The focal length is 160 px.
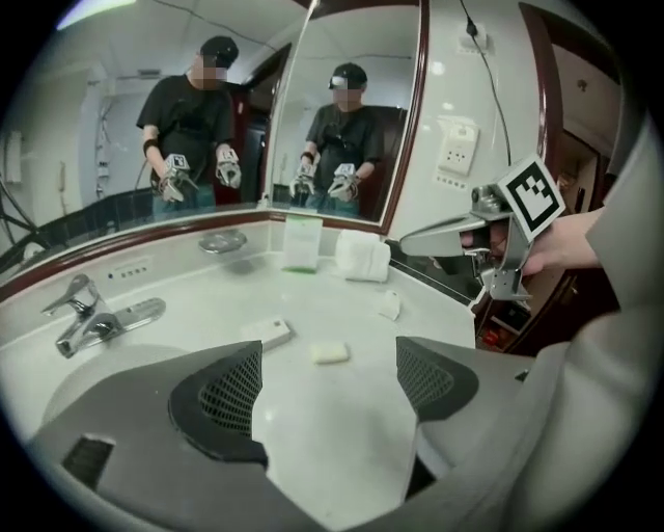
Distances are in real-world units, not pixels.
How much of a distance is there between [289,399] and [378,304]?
268 mm

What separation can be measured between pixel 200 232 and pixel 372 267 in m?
0.434

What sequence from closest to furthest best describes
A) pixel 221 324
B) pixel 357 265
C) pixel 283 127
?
pixel 221 324 → pixel 357 265 → pixel 283 127

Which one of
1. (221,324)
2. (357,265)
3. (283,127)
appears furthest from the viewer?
(283,127)

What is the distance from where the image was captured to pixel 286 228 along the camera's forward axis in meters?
0.380

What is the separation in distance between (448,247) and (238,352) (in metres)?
0.207

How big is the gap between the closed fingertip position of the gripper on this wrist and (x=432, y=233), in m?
0.149

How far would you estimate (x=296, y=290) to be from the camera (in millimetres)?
349

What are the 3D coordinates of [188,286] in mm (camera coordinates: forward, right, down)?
(278, -315, 49)

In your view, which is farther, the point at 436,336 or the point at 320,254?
the point at 320,254

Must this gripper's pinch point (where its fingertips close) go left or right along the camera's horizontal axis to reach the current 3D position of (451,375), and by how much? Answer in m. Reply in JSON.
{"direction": "right", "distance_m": 0.039}

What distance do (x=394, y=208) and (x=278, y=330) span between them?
1.551ft

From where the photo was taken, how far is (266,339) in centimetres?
20.5

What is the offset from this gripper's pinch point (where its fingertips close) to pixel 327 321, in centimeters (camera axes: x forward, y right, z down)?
(17.8, -1.1, 5.6)

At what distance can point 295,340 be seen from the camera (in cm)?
24.1

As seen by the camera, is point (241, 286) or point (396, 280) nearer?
point (241, 286)

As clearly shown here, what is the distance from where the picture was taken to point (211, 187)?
72.9 cm

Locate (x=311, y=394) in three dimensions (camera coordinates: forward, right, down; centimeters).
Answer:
(17.1, -2.3, 17.2)

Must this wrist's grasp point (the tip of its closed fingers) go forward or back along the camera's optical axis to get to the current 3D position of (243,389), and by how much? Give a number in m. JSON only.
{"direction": "back", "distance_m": 0.050}

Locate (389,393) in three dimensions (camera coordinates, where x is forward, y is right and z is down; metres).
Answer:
(0.181, 0.088, 0.188)

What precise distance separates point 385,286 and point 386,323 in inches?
5.58

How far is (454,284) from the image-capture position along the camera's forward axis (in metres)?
0.402

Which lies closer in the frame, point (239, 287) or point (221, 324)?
point (221, 324)

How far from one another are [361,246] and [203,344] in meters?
0.390

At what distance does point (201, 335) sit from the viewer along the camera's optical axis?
20.2 centimetres

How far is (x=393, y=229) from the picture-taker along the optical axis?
49.5 cm

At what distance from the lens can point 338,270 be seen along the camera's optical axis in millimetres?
451
